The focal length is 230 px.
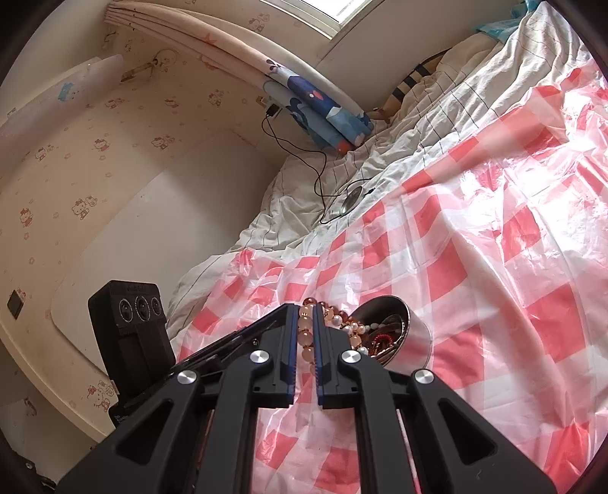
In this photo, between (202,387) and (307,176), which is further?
(307,176)

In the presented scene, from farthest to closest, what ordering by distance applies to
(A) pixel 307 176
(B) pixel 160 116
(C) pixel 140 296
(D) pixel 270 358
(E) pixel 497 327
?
(B) pixel 160 116, (A) pixel 307 176, (C) pixel 140 296, (E) pixel 497 327, (D) pixel 270 358

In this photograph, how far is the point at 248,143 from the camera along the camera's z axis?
48.34 inches

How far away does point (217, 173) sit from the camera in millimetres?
1060

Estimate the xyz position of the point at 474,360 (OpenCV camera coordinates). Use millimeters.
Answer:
(137, 85, 138)

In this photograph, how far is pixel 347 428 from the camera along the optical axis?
19.6 cm

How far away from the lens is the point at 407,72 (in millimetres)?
649

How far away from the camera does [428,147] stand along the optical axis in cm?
47.9

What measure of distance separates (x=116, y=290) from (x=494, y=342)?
28.8 centimetres

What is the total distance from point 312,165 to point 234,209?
420 mm

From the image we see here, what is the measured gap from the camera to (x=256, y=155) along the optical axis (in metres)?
1.221

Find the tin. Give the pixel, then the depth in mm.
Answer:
[395, 334], 219 mm

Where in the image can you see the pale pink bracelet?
(306,334)

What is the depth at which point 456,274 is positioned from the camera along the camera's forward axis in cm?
21.1

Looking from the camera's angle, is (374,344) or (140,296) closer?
(140,296)

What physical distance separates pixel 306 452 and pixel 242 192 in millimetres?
1093

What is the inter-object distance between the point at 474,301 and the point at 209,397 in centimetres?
21.8

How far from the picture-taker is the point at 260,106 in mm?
1038

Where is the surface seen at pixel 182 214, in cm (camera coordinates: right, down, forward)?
(-53.1, -17.8, 90.1)
